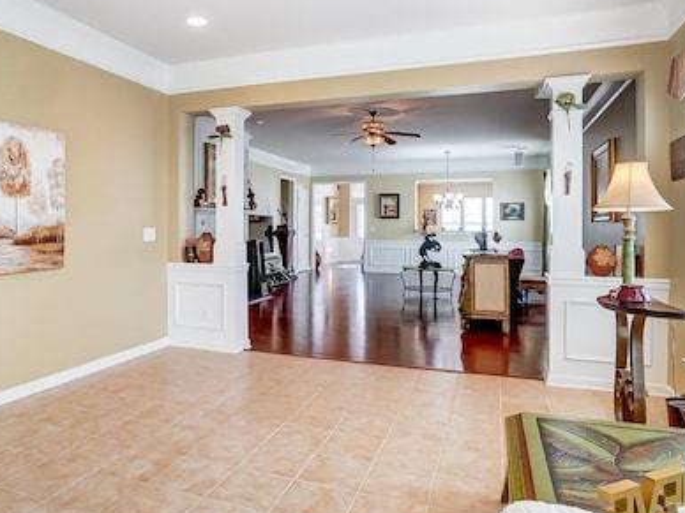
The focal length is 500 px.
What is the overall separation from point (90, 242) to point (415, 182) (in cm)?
898

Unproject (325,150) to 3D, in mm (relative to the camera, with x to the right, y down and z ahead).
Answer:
(-378, -2115, 9857)

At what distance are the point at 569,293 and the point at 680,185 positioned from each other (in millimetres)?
1024

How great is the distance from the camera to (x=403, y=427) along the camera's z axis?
3.12m

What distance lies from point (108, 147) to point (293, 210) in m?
7.65

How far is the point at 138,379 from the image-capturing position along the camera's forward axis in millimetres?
3812

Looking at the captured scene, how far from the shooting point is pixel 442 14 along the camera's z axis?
375cm

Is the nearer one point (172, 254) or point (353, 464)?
point (353, 464)

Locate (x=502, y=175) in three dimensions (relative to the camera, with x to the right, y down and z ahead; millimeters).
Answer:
(3423, -1806, 11377)

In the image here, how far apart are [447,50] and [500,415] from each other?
2.79 metres

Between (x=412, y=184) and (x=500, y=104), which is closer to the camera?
(x=500, y=104)

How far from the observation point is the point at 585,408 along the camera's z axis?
11.9 ft

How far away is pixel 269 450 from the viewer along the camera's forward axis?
274cm

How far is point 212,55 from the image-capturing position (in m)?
4.47

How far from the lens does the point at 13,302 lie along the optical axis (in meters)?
3.21

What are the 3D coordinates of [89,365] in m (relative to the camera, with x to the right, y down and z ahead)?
(-2.08, 0.89, 3.90)

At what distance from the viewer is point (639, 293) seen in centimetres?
277

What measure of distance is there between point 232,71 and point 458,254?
26.8ft

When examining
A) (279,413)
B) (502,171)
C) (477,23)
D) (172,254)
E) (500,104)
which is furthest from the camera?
(502,171)

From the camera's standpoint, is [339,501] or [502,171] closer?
[339,501]

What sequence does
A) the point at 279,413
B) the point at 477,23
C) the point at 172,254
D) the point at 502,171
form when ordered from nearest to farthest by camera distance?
the point at 279,413, the point at 477,23, the point at 172,254, the point at 502,171

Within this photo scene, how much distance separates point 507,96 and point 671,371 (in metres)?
3.37

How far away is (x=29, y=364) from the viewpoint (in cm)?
336
